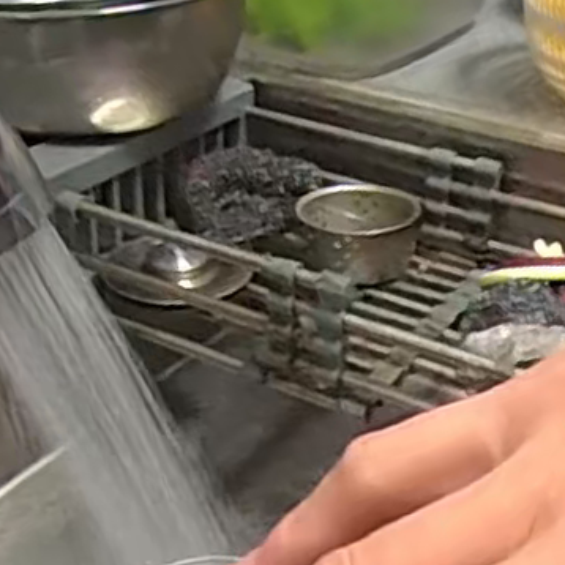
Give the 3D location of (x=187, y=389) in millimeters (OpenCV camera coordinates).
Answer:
(-64, 72, 699)

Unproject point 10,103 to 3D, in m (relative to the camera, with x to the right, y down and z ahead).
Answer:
(-0.158, -0.104, 0.609)

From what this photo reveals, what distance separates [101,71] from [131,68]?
0.057 ft

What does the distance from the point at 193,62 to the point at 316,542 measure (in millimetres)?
468

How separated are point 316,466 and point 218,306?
149mm

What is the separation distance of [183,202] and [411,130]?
0.151 meters

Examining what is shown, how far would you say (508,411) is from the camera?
0.193m

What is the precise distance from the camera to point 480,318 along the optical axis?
52.6cm

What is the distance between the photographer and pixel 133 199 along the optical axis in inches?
25.26

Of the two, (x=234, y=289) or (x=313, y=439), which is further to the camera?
(x=313, y=439)

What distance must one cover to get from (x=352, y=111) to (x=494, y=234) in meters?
0.125

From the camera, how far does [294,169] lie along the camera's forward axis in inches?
26.20

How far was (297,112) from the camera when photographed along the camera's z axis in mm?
689

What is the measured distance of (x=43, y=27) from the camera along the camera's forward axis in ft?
1.780

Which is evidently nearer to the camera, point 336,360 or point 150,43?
point 336,360

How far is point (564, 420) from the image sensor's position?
183 millimetres

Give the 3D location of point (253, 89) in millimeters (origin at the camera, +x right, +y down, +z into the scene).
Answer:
(-19, -130, 698)

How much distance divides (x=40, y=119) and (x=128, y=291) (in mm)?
128

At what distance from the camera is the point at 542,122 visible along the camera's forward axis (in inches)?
25.16

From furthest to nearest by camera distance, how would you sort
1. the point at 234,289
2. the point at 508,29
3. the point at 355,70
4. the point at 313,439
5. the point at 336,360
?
1. the point at 508,29
2. the point at 355,70
3. the point at 313,439
4. the point at 234,289
5. the point at 336,360

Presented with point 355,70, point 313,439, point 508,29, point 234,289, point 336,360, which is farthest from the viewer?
point 508,29

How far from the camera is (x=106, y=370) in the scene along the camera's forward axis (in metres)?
0.385

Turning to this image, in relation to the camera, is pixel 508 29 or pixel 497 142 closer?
pixel 497 142
